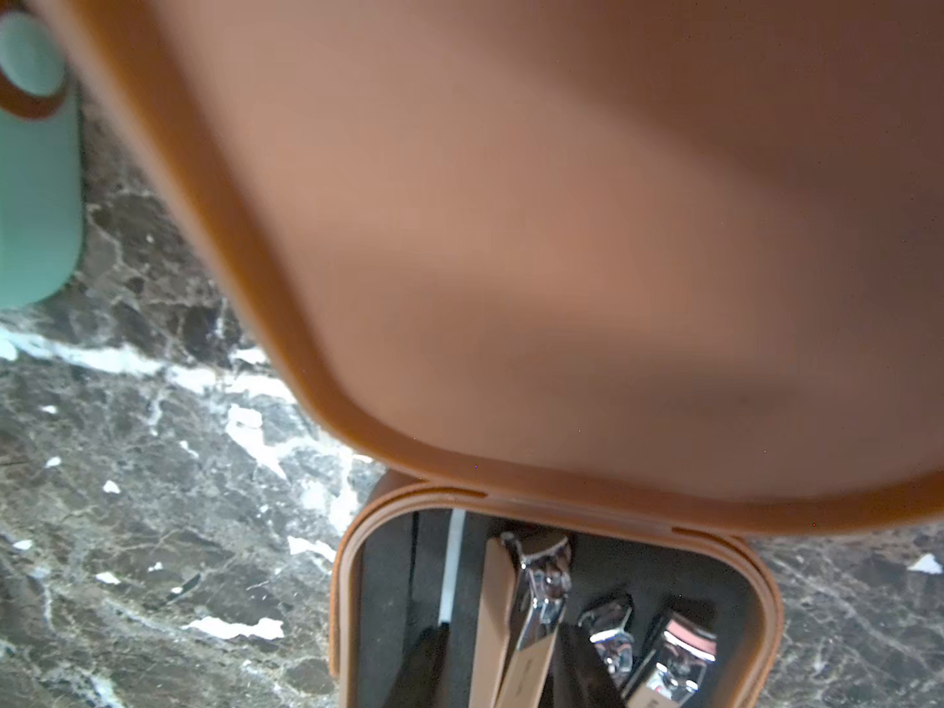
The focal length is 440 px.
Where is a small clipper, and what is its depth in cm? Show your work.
Pixel: (680, 657)
Endpoints: (641, 664), (694, 694)
Size in the image = √((694 − 641)² + (694 − 664)²) = 61 px
True size ≈ 1.5 cm
Distance from the camera = focal length × true size ÷ size in the image = 440 × 1.5 ÷ 61 = 10.8 cm
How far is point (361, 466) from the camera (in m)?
0.119
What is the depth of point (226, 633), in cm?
14.4
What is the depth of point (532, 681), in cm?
11.6
